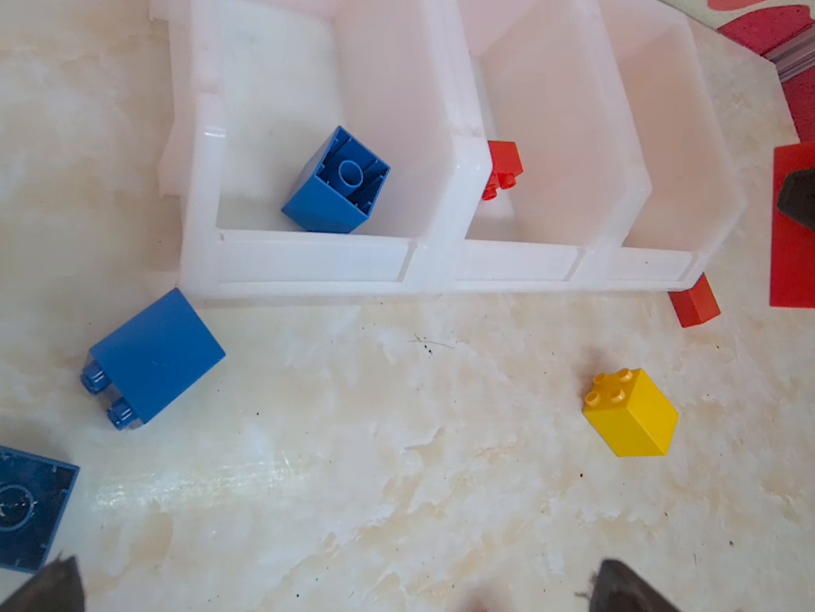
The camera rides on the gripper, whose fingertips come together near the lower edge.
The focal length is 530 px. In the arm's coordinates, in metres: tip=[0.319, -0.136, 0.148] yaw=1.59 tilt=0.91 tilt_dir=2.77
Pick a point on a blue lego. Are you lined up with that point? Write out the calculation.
Blue lego: at (338, 185)
Going straight down, the gripper lands at: (176, 535)
Offset right in the image ≈ 0.052 m
Offset up in the image ≈ 0.140 m
Image right, in the arm's axes = (cos(yaw), sin(yaw)) = (cos(1.59), sin(1.59)) = (-0.019, 1.000)
Image up, in the arm's axes = (-sin(yaw), cos(yaw)) = (-1.000, -0.019)
Move = offset right · image right + offset up · image up = 0.052 · (-0.019, 1.000) + 0.140 · (-1.000, -0.019) = (-0.141, 0.049) m
Goal = tip + move = (0.319, -0.136) + (-0.141, 0.049) = (0.178, -0.087) m
Length of the move = √((-0.141)² + 0.049²) = 0.149 m
Lined up (within 0.02 m)? 0.149 ≥ 0.02, so no
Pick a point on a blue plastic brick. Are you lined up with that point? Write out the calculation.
Blue plastic brick: at (4, 515)
Going straight down, the gripper lands at: (176, 535)
Offset right in the image ≈ -0.060 m
Offset up in the image ≈ 0.009 m
Image right, in the arm's axes = (cos(yaw), sin(yaw)) = (cos(1.59), sin(1.59)) = (-0.019, 1.000)
Image up, in the arm's axes = (-sin(yaw), cos(yaw)) = (-1.000, -0.019)
Move = offset right · image right + offset up · image up = -0.060 · (-0.019, 1.000) + 0.009 · (-1.000, -0.019) = (-0.008, -0.060) m
Goal = tip + move = (0.319, -0.136) + (-0.008, -0.060) = (0.311, -0.196) m
Length of the move = √((-0.008)² + (-0.060)²) = 0.061 m
Lined up (within 0.02 m)? 0.061 ≥ 0.02, so no
